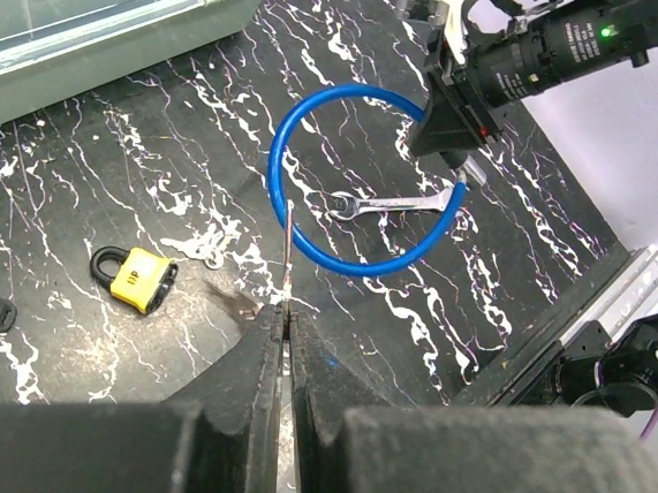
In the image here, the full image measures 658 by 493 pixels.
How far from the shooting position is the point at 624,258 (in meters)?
0.73

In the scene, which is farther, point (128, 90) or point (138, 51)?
point (128, 90)

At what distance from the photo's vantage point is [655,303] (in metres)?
0.72

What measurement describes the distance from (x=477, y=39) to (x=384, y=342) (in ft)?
0.97

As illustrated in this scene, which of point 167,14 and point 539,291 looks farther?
point 539,291

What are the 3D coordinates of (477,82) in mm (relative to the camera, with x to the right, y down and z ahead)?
(124, -138, 432)

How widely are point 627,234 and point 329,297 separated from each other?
1.640ft

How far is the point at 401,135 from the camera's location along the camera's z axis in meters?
0.62

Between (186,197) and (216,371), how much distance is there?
40.8 cm

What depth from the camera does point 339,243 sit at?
21.09 inches

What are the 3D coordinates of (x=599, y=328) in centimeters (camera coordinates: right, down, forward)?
(34.4, 10.6, 65.5)

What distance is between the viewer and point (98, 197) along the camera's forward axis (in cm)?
44.2

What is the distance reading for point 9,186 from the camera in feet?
1.35

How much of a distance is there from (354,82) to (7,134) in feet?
1.27

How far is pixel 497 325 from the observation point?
0.59m

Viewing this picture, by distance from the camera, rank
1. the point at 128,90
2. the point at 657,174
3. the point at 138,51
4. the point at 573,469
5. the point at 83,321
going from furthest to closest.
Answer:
the point at 657,174 → the point at 128,90 → the point at 138,51 → the point at 83,321 → the point at 573,469

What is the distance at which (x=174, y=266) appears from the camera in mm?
430

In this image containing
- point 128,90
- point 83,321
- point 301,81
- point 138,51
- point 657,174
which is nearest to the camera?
point 83,321

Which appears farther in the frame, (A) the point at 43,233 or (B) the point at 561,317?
(B) the point at 561,317

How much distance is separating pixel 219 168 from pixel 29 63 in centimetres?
19.7

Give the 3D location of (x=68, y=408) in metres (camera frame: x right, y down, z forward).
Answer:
(-0.018, 0.011, 0.033)

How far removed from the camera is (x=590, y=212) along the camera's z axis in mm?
730

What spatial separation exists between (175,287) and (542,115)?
0.59 meters
